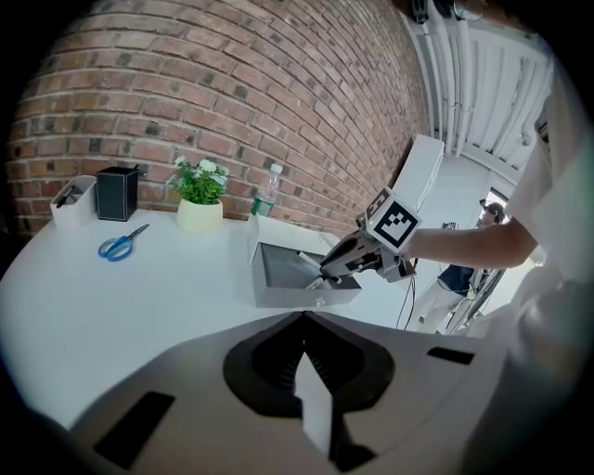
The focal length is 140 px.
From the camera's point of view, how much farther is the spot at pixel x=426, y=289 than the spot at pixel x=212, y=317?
The depth offset of the spot at pixel x=426, y=289 relative to the spot at pixel x=212, y=317 is 80.7 centimetres.
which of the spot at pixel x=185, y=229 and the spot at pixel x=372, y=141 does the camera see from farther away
Between the spot at pixel x=185, y=229 and the spot at pixel x=372, y=141, the more distant from the lens is the spot at pixel x=372, y=141.
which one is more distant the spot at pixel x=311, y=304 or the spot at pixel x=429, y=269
Comparing the spot at pixel x=311, y=304 with the spot at pixel x=429, y=269, the object at greater depth is the spot at pixel x=429, y=269.
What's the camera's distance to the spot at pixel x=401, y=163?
The z-distance from the camera to the spot at pixel x=401, y=163 is 110.9 centimetres.
